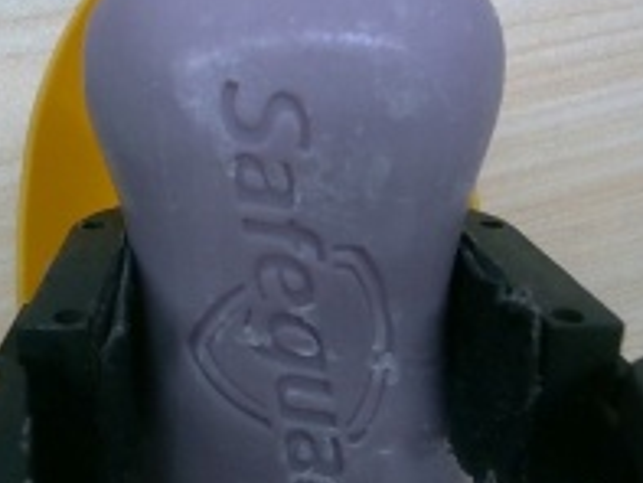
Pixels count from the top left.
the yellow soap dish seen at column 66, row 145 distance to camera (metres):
0.11
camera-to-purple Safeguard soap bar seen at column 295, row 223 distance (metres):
0.07
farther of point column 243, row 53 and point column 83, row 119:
point column 83, row 119
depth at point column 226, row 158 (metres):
0.07
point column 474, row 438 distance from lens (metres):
0.09
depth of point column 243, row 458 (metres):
0.08
